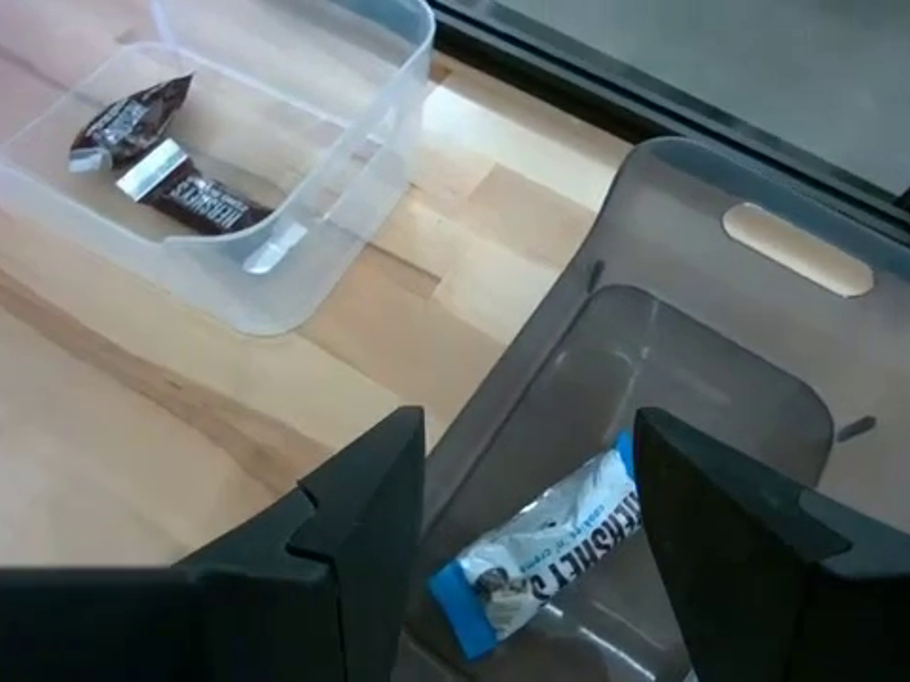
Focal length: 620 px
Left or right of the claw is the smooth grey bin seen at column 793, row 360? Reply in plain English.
Relative to my fingers, the smooth grey bin seen at column 793, row 360 is on my right.
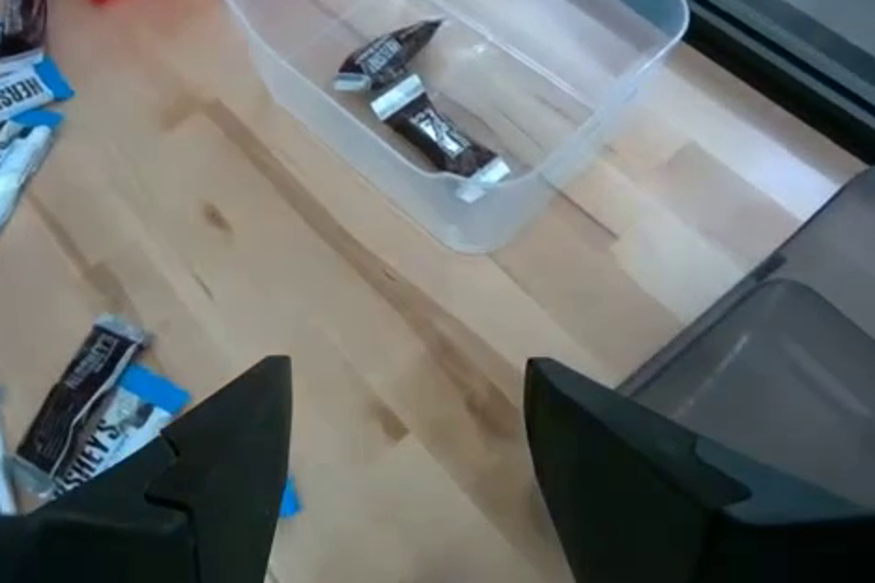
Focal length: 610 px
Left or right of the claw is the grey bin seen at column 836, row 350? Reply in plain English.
Relative to my fingers, the grey bin seen at column 836, row 350 is on my right.
